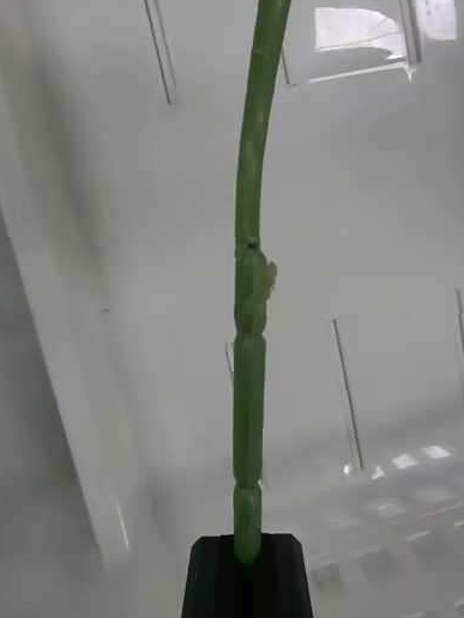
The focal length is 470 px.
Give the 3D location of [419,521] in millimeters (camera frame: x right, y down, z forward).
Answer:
(93, 106, 230)

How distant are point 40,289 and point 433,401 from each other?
19.5 centimetres

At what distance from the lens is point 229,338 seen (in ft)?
0.72

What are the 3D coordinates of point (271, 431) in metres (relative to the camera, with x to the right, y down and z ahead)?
(0.019, 0.059, 0.224)

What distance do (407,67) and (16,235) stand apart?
0.19 m

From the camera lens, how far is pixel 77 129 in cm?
20.3

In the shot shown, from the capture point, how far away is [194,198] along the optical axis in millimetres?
211

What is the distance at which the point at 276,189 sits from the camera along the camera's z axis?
0.702 ft

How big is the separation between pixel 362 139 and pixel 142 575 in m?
0.23

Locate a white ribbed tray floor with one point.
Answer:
(411, 229)

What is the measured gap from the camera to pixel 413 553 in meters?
0.21

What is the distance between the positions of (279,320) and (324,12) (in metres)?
0.14

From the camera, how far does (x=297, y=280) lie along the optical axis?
0.22m

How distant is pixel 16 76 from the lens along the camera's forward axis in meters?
0.20

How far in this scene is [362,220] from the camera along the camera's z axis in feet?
0.72

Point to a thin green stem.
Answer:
(247, 325)
